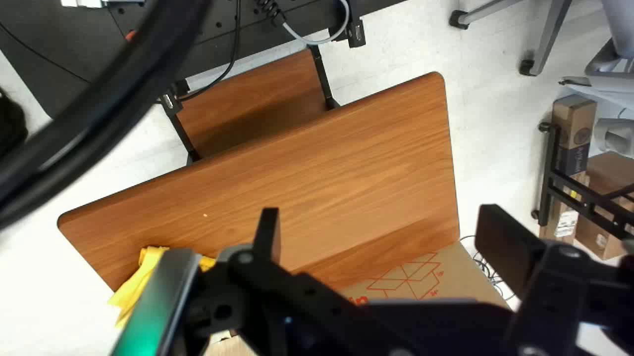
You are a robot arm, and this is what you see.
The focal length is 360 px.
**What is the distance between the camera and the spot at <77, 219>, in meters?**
The camera is 0.504 meters from the spot at <77, 219>.

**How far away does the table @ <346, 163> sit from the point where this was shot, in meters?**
Estimated at 0.574 meters.

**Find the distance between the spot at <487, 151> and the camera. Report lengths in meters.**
Close to 1.564 meters.

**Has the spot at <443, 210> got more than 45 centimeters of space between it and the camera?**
Yes

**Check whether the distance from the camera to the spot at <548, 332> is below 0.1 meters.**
Yes

